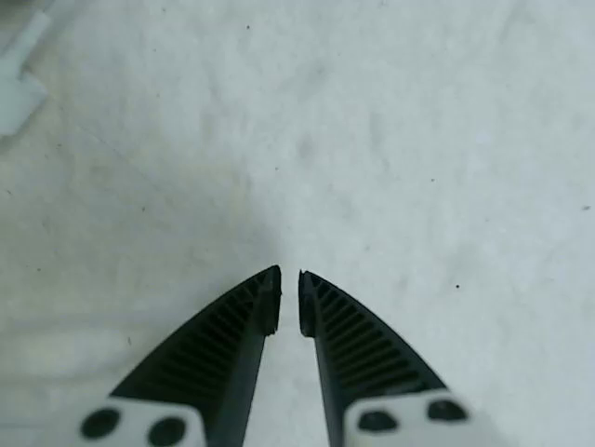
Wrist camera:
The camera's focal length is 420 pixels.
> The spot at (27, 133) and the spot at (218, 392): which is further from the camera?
The spot at (27, 133)
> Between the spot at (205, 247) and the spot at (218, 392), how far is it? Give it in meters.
0.078m
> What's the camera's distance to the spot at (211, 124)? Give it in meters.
0.155m
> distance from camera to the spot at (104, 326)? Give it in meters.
0.155m
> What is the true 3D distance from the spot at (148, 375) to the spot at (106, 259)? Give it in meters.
0.077m
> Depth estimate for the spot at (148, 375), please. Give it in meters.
0.091m
